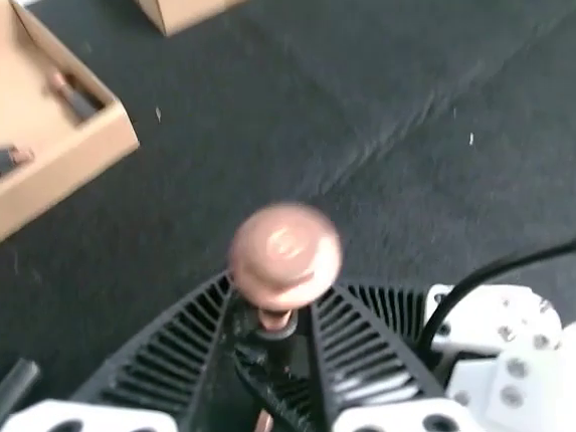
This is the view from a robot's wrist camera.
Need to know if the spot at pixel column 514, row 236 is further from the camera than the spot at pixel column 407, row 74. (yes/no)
no

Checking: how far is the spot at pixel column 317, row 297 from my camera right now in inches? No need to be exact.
4

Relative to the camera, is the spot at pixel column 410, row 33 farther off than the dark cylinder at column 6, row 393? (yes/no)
yes

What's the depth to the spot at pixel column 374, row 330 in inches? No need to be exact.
4

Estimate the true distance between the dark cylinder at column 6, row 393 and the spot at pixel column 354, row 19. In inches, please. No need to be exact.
15

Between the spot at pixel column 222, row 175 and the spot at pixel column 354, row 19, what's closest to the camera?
spot at pixel column 222, row 175

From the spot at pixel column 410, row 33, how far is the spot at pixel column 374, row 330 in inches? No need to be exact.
15

